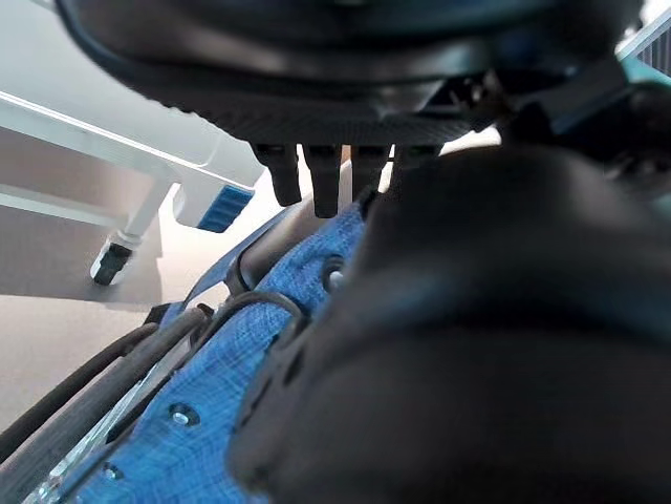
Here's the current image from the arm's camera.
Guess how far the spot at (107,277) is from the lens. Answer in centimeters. Roughly 60.7cm.
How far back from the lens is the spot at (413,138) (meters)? 0.071m.
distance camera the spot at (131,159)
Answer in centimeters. About 31.7cm.
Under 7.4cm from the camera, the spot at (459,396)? Yes
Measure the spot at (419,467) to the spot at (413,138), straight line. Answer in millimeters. roughly 62mm
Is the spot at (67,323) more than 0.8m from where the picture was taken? No
